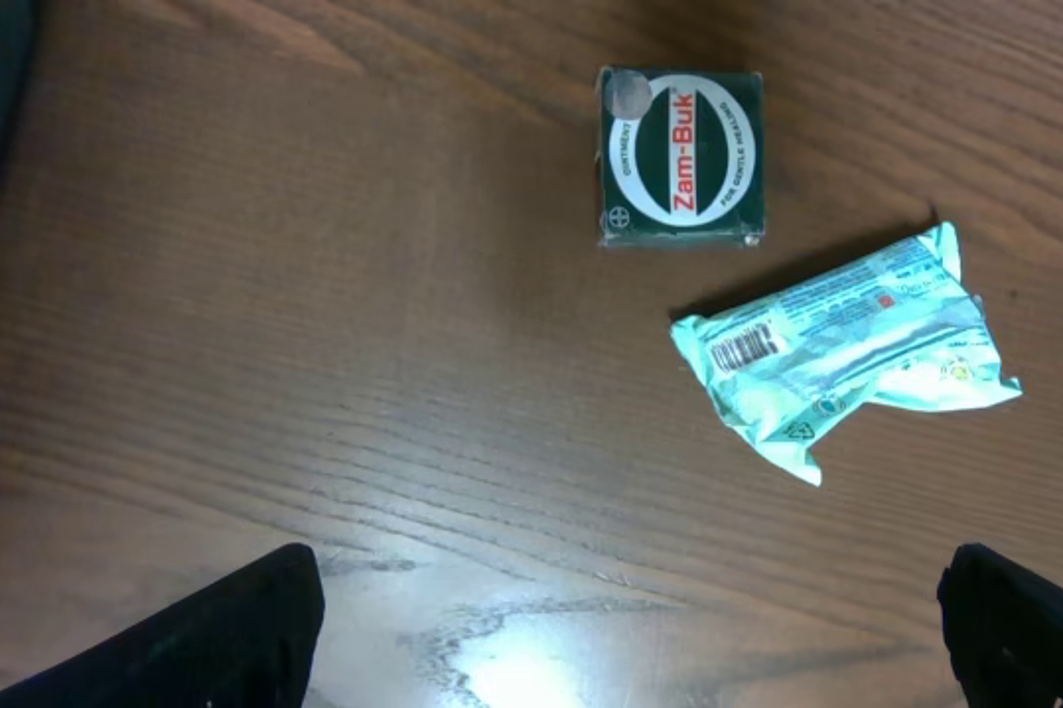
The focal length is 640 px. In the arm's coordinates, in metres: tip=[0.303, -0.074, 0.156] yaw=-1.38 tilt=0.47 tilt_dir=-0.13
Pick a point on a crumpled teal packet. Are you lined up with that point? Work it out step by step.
Crumpled teal packet: pixel (843, 354)
Spot straight below the gripper: (558, 435)
Offset right in the picture ≈ 0.102 m
Offset up in the picture ≈ 0.034 m
Picture right, in the arm's axes = (cos(yaw), sin(yaw)) = (cos(-1.38), sin(-1.38)) = (0.190, -0.982)
Picture up, in the arm's axes = (-sin(yaw), cos(yaw)) = (0.982, 0.190)
Move = offset right · picture right + offset up · picture up = 0.102 · (0.190, -0.982) + 0.034 · (0.982, 0.190) = (0.053, -0.094) m
Target = tip + move = (0.303, -0.074) + (0.053, -0.094) = (0.356, -0.168) m
Distance to move = √(0.053² + (-0.094)²) = 0.108 m
Lined up (within 0.02 m)? 0.108 ≥ 0.02, so no
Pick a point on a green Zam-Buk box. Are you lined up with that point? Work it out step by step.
Green Zam-Buk box: pixel (679, 160)
Spot straight below the gripper: (558, 435)
Offset right in the picture ≈ 0.041 m
Offset up in the picture ≈ 0.105 m
Picture right, in the arm's axes = (cos(yaw), sin(yaw)) = (cos(-1.38), sin(-1.38)) = (0.190, -0.982)
Picture up, in the arm's axes = (-sin(yaw), cos(yaw)) = (0.982, 0.190)
Move = offset right · picture right + offset up · picture up = 0.041 · (0.190, -0.982) + 0.105 · (0.982, 0.190) = (0.111, -0.020) m
Target = tip + move = (0.303, -0.074) + (0.111, -0.020) = (0.414, -0.094) m
Distance to move = √(0.111² + (-0.020)²) = 0.113 m
Lined up (within 0.02 m)? 0.113 ≥ 0.02, so no
